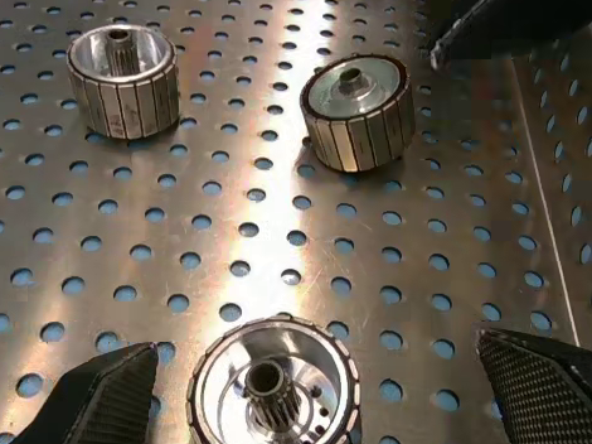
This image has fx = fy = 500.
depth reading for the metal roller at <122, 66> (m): 0.159
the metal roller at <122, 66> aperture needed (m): 0.033
